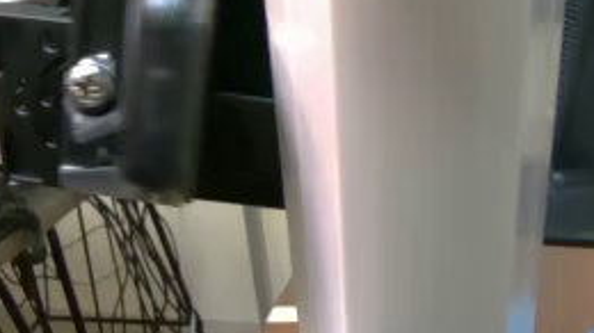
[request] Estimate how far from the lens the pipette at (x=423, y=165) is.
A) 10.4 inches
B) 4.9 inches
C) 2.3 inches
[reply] C
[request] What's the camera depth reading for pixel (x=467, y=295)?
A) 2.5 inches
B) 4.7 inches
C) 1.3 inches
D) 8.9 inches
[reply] A
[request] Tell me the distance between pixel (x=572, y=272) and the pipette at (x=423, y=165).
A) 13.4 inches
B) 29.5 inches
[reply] B
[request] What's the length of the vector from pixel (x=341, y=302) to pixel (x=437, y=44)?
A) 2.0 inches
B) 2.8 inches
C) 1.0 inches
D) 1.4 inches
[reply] C
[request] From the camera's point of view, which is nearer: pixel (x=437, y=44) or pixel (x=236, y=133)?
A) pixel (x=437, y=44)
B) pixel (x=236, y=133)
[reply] A
